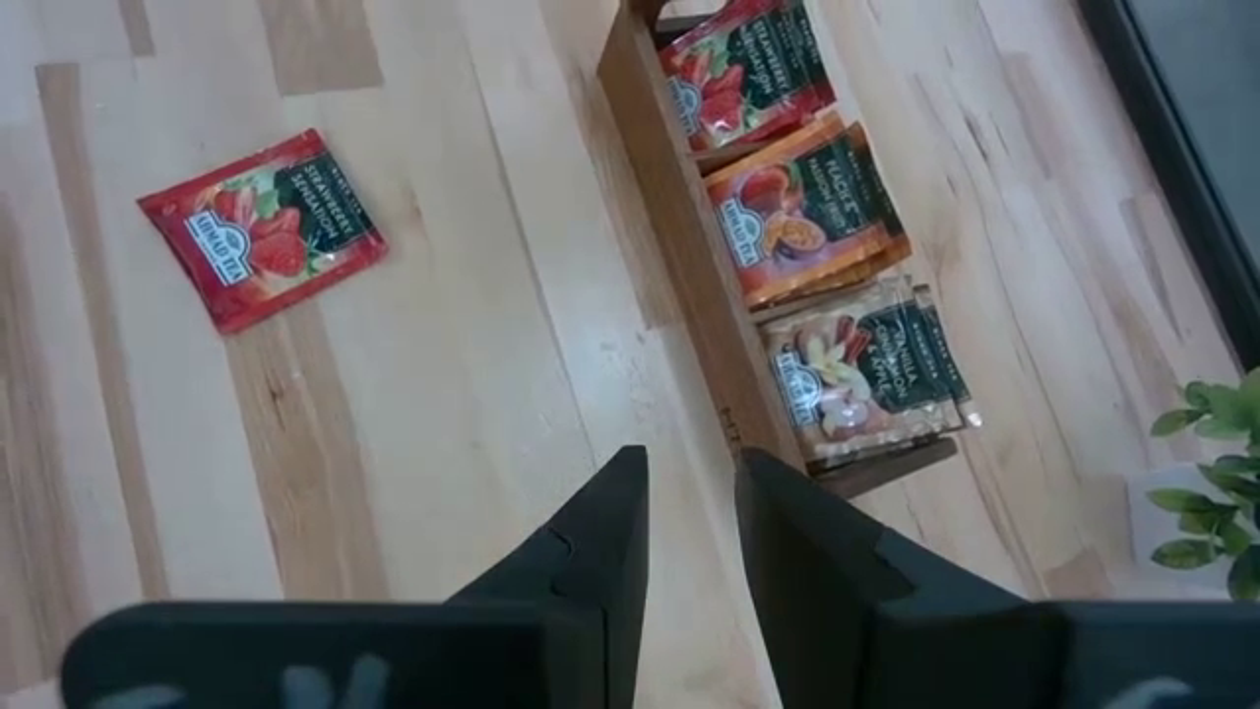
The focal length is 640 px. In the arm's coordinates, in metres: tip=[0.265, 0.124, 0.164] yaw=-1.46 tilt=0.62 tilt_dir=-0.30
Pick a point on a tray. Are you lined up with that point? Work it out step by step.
Tray: pixel (680, 188)
Going straight down, the gripper lands at: (543, 480)
Error right in the picture ≈ 0.053 m
Error up in the picture ≈ 0.129 m
Picture right, in the arm's axes = (cos(yaw), sin(yaw)) = (cos(-1.46), sin(-1.46)) = (0.111, -0.994)
Picture up, in the arm's axes = (-sin(yaw), cos(yaw)) = (0.994, 0.111)
Move = error right * picture right + error up * picture up = 0.053 * (0.111, -0.994) + 0.129 * (0.994, 0.111) = (0.134, -0.038) m
Target = tip + move = (0.265, 0.124) + (0.134, -0.038) = (0.399, 0.086) m
Length of the move = sqrt(0.134^2 + (-0.038)^2) = 0.139 m
Lined up (within 0.02 m)? 0.139 >= 0.02, so no
